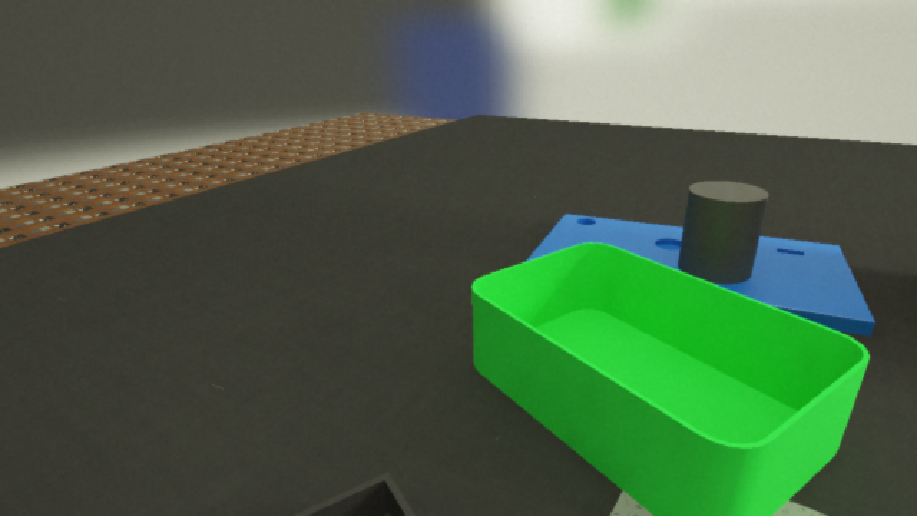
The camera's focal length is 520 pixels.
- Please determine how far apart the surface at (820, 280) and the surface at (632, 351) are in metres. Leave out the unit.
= 0.136
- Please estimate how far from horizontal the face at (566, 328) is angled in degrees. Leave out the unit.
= 0
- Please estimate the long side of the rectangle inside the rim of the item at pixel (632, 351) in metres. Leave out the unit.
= 0.126
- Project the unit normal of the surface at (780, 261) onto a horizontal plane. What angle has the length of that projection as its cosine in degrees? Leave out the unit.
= 89
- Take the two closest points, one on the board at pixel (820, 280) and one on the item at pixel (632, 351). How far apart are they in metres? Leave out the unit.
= 0.028
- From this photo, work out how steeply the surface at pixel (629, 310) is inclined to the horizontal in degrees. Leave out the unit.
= 90
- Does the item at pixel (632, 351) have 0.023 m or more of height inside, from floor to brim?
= yes
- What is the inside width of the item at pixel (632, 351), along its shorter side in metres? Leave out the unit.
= 0.084
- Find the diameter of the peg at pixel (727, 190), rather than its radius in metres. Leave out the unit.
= 0.040
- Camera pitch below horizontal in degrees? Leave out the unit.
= 24
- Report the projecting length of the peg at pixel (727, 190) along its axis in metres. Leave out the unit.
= 0.049
